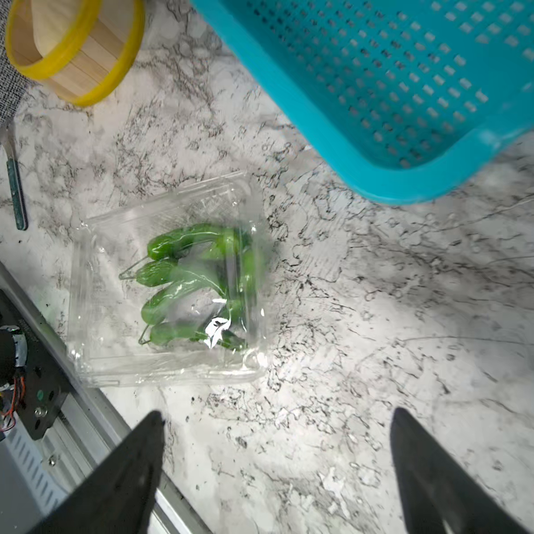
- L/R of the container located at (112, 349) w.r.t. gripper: Left
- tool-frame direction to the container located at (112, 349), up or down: Down
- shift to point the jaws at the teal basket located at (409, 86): 0.10 metres to the right; 0.10 metres up
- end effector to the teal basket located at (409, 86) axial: 0.20 metres
